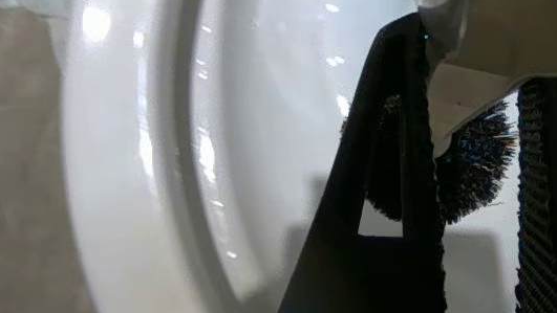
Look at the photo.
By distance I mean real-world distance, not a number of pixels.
The Euclidean distance from the point at <63, 247> to the point at <197, 101> measures 43.9 centimeters.
For the basin near <151, 61> versus the point at <225, 142>, closer to the camera is the basin near <151, 61>.
Between the point at <197, 101> and the point at <319, 144>, the nearer to the camera turns out to be the point at <197, 101>.
